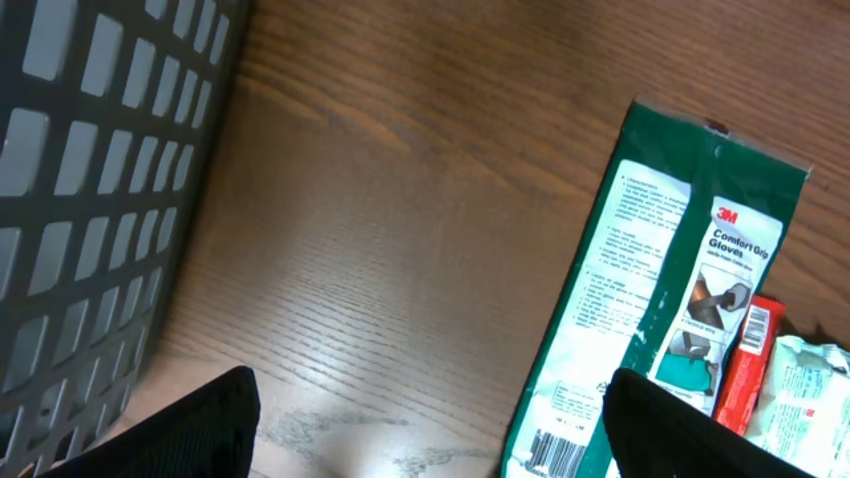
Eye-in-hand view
1. A person stands in front of the camera, facing it. Which of their hands, left or right, is nearer to the packet @ (745, 372)?
left
2. Calling sorted(objects, key=lambda o: o.y) on pixel coordinates with y pointing down, which is first, the green pack or the packet @ (745, 372)?
the green pack
3. Relative to the packet @ (745, 372), does the gripper go toward or away from it when sliding slightly left in the camera's view?
away from
4. If you swept your eyes up from the bottom edge of the picture, which of the packet @ (745, 372) or the green pack would you come to first?
the packet
5. To group a napkin with the green pack, which side of the photo, right or left, should it be placed on?
right
